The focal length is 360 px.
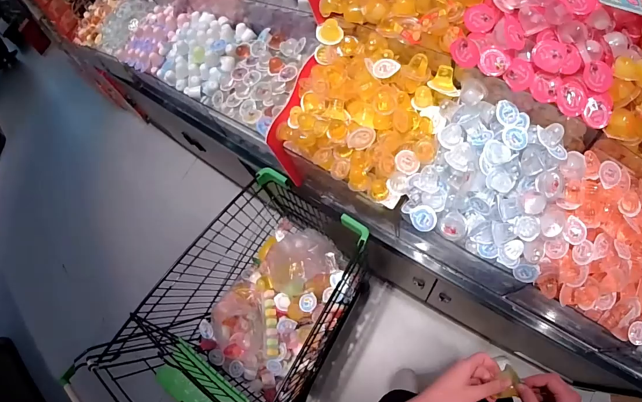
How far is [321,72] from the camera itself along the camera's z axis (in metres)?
0.713

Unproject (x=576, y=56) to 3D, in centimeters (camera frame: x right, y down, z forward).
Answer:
(43.1, -26.4, 46.9)

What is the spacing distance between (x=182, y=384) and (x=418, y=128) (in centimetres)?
88.4

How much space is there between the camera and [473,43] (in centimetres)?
54.1

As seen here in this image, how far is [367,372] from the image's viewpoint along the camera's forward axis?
1371mm

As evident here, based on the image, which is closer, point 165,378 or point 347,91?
point 347,91

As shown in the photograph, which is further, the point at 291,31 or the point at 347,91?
the point at 291,31

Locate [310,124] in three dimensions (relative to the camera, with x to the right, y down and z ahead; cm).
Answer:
(-2.4, -15.4, 71.7)

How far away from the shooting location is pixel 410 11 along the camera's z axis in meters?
0.604

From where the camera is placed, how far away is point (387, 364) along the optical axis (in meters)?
1.365

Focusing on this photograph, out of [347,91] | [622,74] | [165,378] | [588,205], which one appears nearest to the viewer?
[622,74]

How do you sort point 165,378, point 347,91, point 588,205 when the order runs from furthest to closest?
1. point 165,378
2. point 347,91
3. point 588,205

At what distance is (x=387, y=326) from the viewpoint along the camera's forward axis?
1.410m

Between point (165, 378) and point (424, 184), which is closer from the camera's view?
point (424, 184)

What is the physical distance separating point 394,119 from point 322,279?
0.576m

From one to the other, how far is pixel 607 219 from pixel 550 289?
17.5cm

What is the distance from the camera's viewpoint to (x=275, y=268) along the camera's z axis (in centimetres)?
108.8

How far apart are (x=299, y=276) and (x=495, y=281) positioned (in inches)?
20.30

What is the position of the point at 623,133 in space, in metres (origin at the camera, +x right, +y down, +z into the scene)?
(0.516, -0.128, 0.449)

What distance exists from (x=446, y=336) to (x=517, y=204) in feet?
3.118

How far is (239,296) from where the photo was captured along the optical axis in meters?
1.086

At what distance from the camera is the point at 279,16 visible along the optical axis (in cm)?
86.2

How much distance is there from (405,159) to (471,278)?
340 mm
